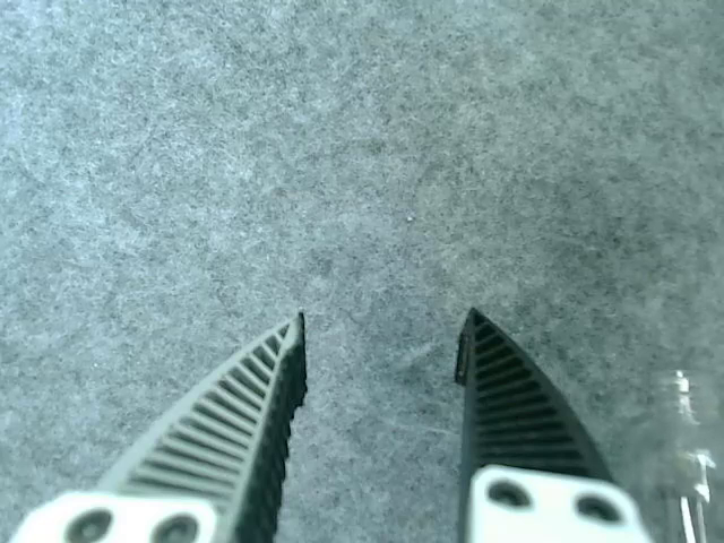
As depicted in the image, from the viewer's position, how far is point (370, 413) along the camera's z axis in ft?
0.550

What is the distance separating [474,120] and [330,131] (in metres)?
0.049

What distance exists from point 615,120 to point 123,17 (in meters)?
0.171

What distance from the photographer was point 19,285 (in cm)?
16.8

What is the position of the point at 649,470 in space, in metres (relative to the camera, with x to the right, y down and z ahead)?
(0.096, 0.064, 0.169)

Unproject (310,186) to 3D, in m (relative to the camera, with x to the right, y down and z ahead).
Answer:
(-0.017, -0.030, 0.171)

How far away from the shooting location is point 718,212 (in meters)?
0.174

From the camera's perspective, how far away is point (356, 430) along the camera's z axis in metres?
0.167

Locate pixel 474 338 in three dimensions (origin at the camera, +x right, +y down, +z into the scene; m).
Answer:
(0.027, 0.015, 0.122)

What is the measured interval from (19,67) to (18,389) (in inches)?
4.24

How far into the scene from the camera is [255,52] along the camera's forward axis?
0.569 ft

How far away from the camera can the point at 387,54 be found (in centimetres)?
17.4

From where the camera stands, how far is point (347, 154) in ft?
0.565

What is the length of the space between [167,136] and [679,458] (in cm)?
20.1

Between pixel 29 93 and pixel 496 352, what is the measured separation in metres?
0.171

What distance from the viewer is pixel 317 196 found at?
171mm

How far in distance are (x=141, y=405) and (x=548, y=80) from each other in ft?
0.570

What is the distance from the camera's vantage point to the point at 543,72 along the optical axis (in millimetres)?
175
